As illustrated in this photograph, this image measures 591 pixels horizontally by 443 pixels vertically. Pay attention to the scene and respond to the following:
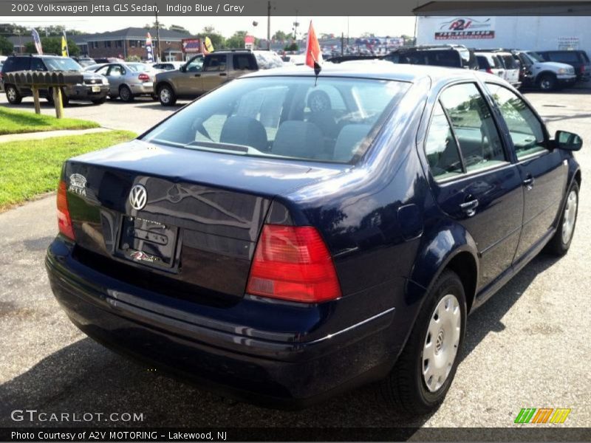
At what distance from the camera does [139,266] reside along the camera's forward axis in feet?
8.13

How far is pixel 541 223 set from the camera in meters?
4.20

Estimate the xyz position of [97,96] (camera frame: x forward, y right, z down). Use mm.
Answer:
(19656, -6823, -4324)

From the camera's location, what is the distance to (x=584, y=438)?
2658 mm

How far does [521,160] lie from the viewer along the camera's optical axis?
3697 millimetres

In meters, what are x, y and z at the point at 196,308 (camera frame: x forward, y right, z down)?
(2.25, -0.39, 0.34)

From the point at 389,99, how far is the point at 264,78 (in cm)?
96

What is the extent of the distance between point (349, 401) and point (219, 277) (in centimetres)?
113

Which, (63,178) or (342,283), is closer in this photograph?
(342,283)

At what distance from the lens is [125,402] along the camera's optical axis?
285 cm

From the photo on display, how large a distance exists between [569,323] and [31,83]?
14182 mm

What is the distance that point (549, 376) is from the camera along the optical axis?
10.3ft

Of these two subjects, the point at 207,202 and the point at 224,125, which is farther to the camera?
the point at 224,125

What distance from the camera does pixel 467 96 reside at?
133 inches

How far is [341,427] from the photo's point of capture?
8.93 ft

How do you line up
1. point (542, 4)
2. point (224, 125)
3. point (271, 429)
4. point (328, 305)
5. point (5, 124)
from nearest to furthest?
1. point (328, 305)
2. point (271, 429)
3. point (224, 125)
4. point (5, 124)
5. point (542, 4)

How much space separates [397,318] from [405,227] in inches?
15.5

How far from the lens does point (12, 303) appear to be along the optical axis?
397cm

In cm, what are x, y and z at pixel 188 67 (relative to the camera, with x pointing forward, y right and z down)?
(1936, -366, -524)

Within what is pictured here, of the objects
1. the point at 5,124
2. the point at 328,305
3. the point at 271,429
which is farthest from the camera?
the point at 5,124

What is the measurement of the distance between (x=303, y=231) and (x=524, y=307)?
2572mm

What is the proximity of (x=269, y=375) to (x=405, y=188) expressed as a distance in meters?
1.00

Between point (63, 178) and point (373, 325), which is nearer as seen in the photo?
point (373, 325)
